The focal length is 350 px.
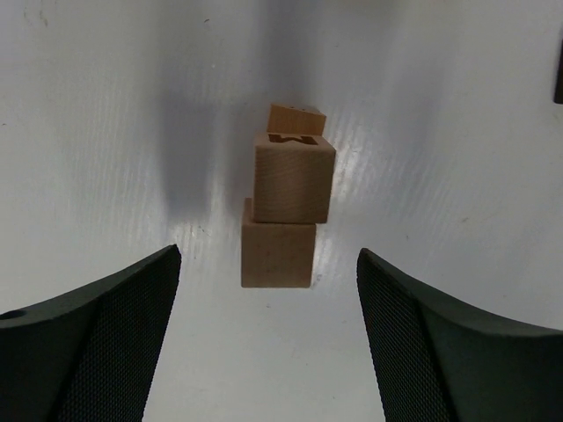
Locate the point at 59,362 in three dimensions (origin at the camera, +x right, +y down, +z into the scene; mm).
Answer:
(-46, 31, 70)

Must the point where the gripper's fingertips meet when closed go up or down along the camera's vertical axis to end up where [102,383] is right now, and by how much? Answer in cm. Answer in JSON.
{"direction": "down", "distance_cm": 2.6}

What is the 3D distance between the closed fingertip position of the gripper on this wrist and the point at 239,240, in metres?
0.039

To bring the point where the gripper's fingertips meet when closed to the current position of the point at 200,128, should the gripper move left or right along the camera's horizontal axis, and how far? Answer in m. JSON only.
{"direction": "left", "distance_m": 0.032}

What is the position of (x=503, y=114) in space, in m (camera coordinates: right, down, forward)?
(0.110, -0.048, 0.168)

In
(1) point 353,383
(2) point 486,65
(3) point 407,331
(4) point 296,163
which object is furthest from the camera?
(1) point 353,383

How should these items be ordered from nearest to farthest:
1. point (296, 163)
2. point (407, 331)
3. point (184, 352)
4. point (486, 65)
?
point (407, 331)
point (296, 163)
point (486, 65)
point (184, 352)

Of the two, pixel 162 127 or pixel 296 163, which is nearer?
pixel 296 163

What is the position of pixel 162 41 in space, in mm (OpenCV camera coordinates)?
(-50, -73, 146)

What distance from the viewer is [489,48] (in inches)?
6.11

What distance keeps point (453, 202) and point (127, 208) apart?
0.560ft

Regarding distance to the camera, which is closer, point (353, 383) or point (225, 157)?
point (225, 157)

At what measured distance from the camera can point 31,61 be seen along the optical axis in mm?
145

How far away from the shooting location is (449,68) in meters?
0.157

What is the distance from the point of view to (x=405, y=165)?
17.4 centimetres

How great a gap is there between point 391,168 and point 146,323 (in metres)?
0.132

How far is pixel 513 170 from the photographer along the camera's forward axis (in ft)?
0.589

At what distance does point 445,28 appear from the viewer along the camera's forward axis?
151 millimetres

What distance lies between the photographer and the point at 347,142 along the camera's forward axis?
168mm

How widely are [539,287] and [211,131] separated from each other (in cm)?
21.8

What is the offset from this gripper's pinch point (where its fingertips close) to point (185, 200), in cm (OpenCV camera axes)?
(-4.2, -2.4, 2.5)

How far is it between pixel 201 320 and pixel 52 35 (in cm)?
15.8

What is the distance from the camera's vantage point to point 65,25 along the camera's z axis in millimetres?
141

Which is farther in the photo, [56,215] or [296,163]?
[56,215]

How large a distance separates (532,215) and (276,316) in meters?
0.157

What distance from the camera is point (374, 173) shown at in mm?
175

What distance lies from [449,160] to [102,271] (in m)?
0.193
